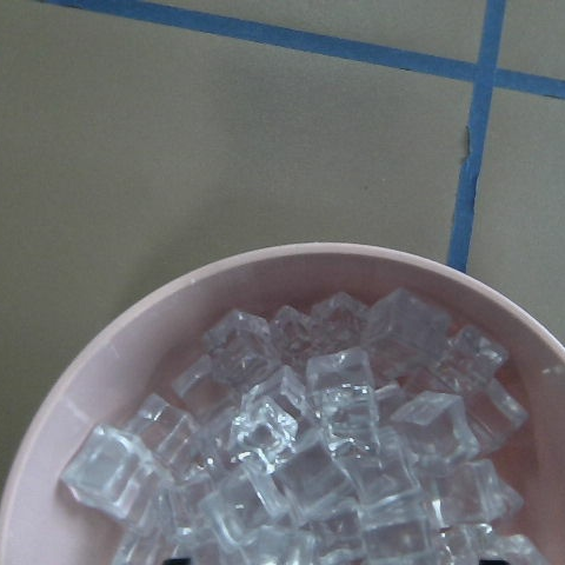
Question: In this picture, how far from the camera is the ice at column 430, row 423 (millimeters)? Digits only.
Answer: 206

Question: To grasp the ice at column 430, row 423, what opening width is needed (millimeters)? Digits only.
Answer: 24

